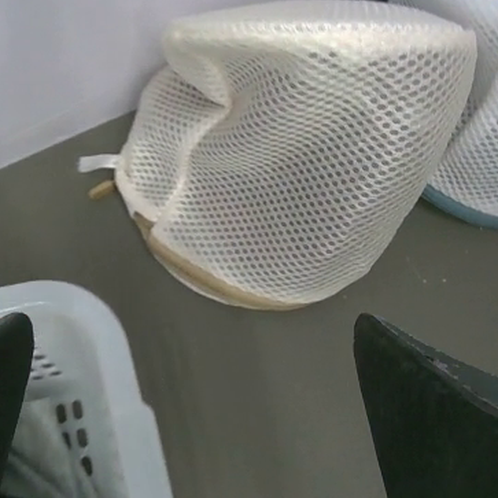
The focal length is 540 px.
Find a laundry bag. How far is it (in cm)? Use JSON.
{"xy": [292, 128], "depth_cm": 26.1}
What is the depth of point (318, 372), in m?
0.321
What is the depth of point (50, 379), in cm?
28.7
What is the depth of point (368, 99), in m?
0.240
